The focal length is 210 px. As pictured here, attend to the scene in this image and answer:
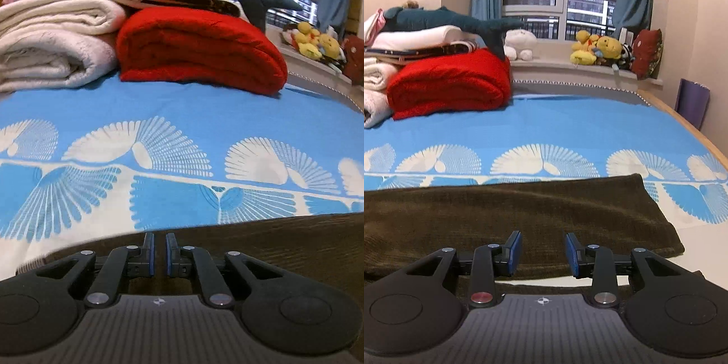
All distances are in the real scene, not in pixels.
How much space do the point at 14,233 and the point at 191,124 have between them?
41.1 cm

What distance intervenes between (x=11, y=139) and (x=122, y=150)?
30.5cm

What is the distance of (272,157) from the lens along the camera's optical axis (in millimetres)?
416

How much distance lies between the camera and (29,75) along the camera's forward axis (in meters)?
0.539

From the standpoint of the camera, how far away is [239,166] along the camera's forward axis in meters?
0.383

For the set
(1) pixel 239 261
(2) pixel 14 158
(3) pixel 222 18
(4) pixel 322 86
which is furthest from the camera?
(4) pixel 322 86

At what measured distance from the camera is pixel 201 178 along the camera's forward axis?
0.350 m

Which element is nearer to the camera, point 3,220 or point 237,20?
point 3,220

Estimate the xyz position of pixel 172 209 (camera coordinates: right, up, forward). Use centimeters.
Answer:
(-1.3, -3.9, 30.0)

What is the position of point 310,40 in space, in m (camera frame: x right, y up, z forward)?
(0.886, 0.942, 0.947)

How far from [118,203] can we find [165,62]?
0.511 meters

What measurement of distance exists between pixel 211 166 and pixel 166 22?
441 millimetres

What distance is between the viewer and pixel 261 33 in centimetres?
55.2

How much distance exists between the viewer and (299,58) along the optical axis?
3.112ft

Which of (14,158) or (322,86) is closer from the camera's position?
(14,158)

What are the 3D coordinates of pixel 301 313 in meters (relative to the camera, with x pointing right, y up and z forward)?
(0.039, -0.040, 0.048)

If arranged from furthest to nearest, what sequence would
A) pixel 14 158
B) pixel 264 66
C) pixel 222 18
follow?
pixel 264 66, pixel 222 18, pixel 14 158

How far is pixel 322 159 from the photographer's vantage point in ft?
1.462

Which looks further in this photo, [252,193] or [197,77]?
[197,77]

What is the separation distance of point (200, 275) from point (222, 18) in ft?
2.286

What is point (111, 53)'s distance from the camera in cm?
56.4

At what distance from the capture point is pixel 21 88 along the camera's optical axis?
56.7 centimetres

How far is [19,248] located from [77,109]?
0.393m
